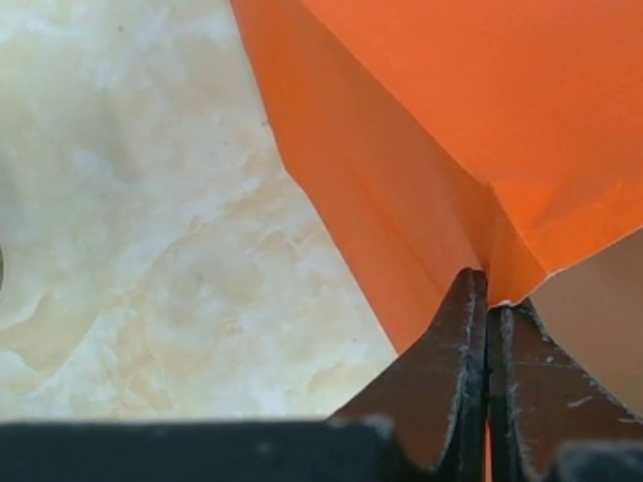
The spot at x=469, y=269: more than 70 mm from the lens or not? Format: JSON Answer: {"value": true}
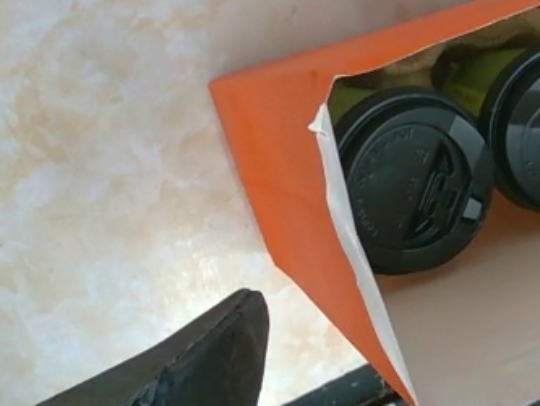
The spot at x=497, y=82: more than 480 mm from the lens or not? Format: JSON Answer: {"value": false}
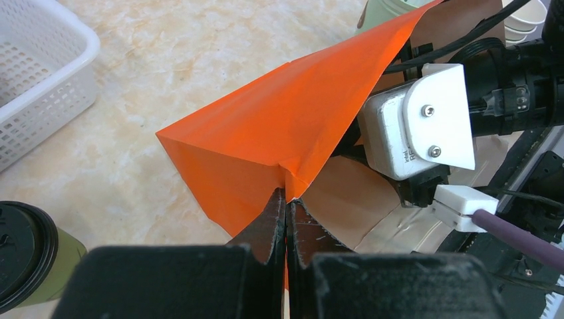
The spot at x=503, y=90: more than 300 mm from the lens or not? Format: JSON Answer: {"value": false}
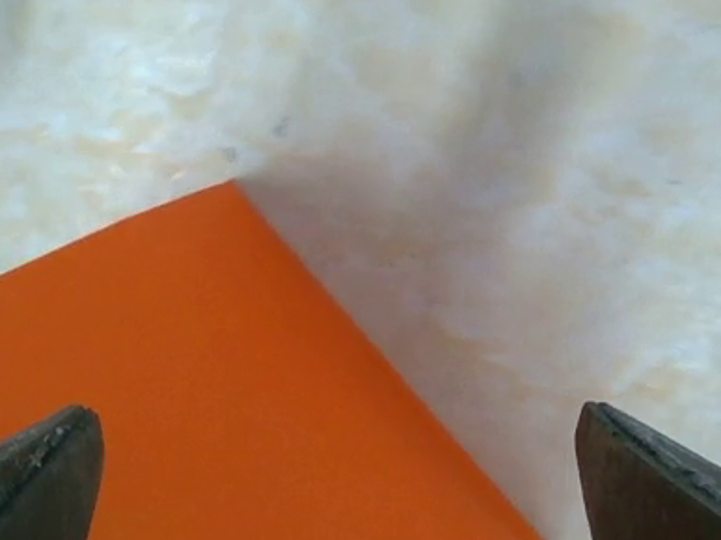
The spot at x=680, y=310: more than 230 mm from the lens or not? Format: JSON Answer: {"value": true}
